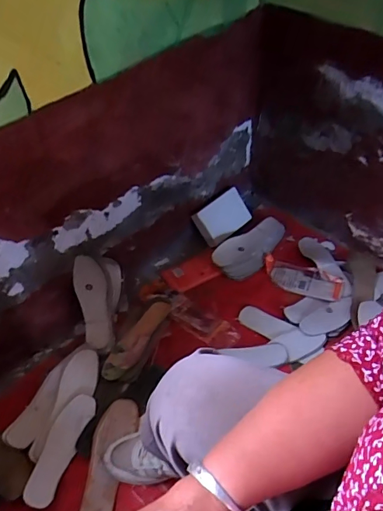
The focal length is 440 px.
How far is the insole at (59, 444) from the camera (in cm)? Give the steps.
Edge pixels: (85, 395), (31, 507)
Actual size: about 23.5 cm
Size in the image = sqrt((85 - 31)^2 + (507 - 395)^2) = 124 px
Depth = focal length * actual size / size in the image = 440 * 23.5 / 124 = 83.4 cm
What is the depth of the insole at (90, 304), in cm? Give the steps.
Edge pixels: (86, 256), (98, 351)
Actual size: about 21.2 cm
Size in the image = sqrt((98 - 86)^2 + (351 - 256)^2) = 96 px
Depth = focal length * actual size / size in the image = 440 * 21.2 / 96 = 97.2 cm
